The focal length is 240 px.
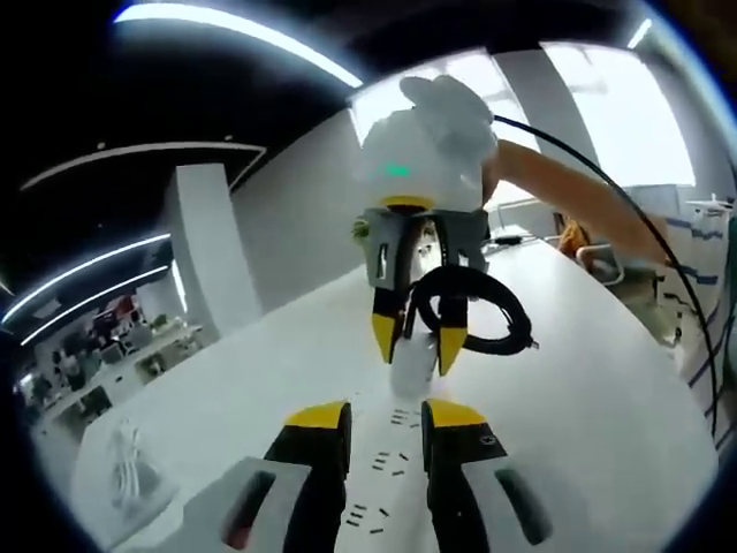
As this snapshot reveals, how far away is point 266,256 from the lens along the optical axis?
10.910ft

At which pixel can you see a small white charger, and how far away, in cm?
(411, 366), 20.6 cm

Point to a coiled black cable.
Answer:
[472,309]

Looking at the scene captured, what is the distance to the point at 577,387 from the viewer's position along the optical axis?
0.499 feet

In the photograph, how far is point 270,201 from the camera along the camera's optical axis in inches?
117.89

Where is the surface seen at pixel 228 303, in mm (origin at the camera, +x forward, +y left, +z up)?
(2366, 1706, -132)

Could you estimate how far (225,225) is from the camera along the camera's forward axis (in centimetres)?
240.5

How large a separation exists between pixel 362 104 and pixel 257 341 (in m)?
2.67

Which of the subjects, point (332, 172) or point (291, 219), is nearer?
point (332, 172)

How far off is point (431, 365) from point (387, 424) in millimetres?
73

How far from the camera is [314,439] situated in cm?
7.6

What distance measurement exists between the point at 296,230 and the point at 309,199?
452mm

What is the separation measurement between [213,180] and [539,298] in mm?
3292

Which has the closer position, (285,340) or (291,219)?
(285,340)

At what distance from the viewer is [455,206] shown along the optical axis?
12.7 centimetres

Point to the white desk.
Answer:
[599, 380]

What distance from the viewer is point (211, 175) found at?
2.21 meters

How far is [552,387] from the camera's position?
170 millimetres

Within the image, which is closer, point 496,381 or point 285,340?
point 496,381

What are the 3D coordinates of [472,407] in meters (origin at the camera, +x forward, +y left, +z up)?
(0.194, -0.085, -0.105)

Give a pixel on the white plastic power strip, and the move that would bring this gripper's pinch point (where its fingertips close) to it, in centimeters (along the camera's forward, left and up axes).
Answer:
(386, 484), offset (1.5, -0.7, -9.2)
